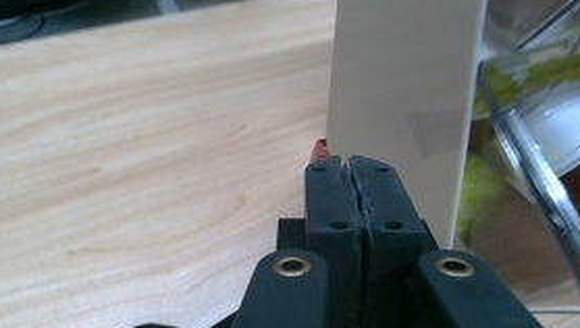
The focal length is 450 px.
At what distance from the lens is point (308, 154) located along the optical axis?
29.6cm

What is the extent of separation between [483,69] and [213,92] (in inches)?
8.82

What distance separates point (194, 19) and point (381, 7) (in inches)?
10.48

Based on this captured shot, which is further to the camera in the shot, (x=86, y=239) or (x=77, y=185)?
(x=77, y=185)

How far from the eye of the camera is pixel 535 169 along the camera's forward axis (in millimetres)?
148

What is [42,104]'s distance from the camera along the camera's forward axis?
326 mm

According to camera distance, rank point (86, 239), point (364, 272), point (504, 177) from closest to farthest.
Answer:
point (364, 272) → point (504, 177) → point (86, 239)

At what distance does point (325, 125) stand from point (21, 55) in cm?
25.4

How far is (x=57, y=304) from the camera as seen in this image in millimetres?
220

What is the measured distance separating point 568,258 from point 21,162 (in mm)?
296

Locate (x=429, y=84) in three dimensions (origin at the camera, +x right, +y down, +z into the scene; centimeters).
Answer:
(5.4, -3.1, 17.3)

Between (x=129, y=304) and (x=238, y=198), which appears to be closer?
(x=129, y=304)

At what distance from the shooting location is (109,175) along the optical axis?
0.279 metres

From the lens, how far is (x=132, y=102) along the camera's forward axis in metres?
0.329

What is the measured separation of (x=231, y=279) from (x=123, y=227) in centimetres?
7.0

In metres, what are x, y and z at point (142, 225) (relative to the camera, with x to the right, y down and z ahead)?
(-0.082, 0.034, 0.253)

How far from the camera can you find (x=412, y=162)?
200 millimetres

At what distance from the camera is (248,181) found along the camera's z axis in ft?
0.911

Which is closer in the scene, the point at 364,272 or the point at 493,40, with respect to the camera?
the point at 364,272

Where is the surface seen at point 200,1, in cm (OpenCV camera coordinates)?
(-35.5, -65.0, 181.6)

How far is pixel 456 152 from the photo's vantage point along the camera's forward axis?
0.170 meters

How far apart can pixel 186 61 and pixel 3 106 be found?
134 millimetres

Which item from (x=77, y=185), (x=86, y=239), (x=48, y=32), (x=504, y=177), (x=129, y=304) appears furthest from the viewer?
(x=48, y=32)
